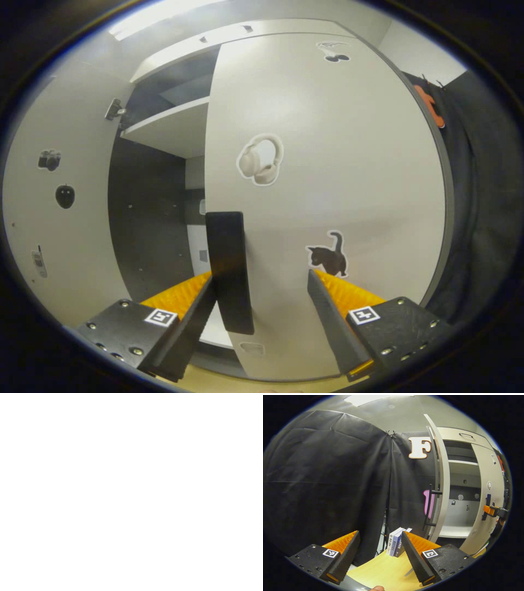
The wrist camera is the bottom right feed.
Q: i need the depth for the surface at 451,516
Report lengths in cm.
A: 56 cm from the camera.
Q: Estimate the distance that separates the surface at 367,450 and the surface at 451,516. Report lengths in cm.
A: They're about 85 cm apart.
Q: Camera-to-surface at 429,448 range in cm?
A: 64 cm, roughly.
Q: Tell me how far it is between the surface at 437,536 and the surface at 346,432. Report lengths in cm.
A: They're about 71 cm apart.
